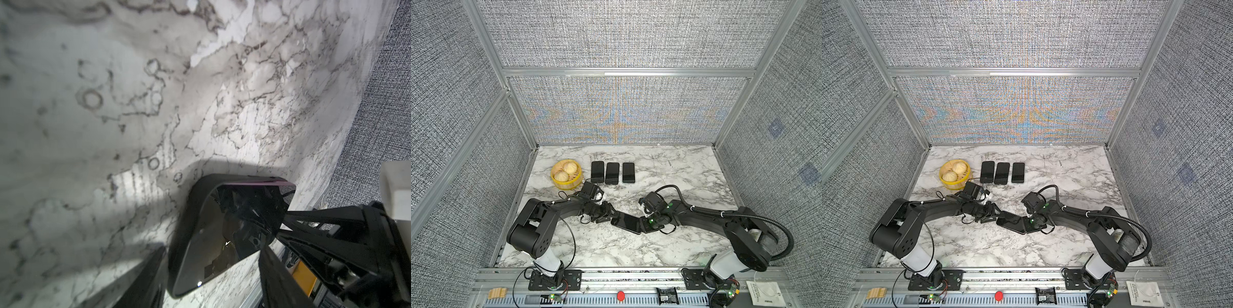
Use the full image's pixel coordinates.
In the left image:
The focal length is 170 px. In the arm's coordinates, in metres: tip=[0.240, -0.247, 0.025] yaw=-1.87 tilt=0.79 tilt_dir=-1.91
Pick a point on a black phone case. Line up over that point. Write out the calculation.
Black phone case: pixel (187, 218)
Spot straight below the gripper: (198, 246)
Offset right in the picture ≈ -0.001 m
Offset up in the picture ≈ 0.016 m
Picture right, in the arm's axes = (cos(yaw), sin(yaw)) = (cos(-1.87), sin(-1.87)) = (-0.295, -0.956)
Picture up, in the arm's axes = (-sin(yaw), cos(yaw)) = (0.956, -0.295)
Move = offset right × picture right + offset up × picture up = -0.001 × (-0.295, -0.956) + 0.016 × (0.956, -0.295) = (0.016, -0.004) m
New position = tip + move = (0.240, -0.247) + (0.016, -0.004) = (0.256, -0.251) m
Distance to move = √(0.016² + (-0.004)²) = 0.016 m
Lined up to begin with (within 0.02 m)? 0.016 < 0.02, so yes
